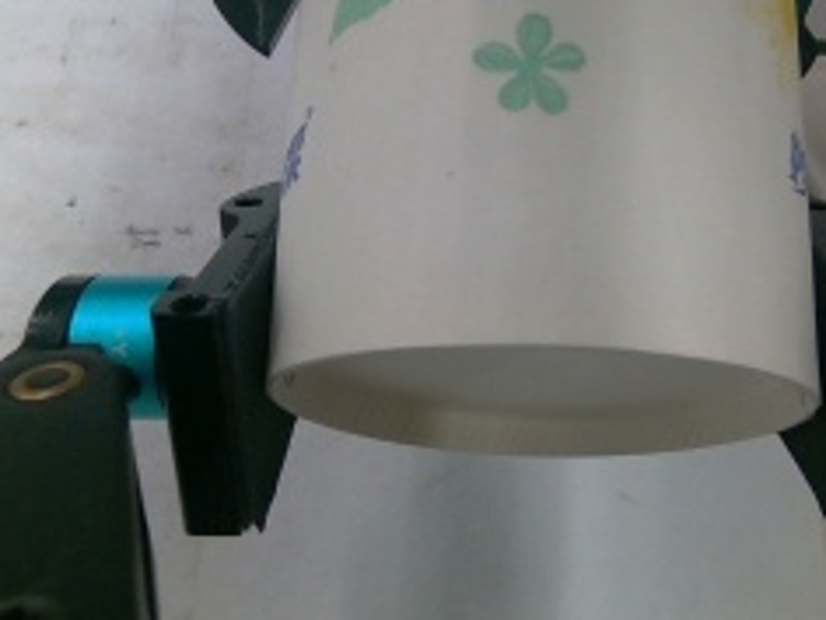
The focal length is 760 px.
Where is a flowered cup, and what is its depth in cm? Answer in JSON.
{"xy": [544, 274], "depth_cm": 5.5}
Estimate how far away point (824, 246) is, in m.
0.075
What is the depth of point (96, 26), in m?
0.208
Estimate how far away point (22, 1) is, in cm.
21.0
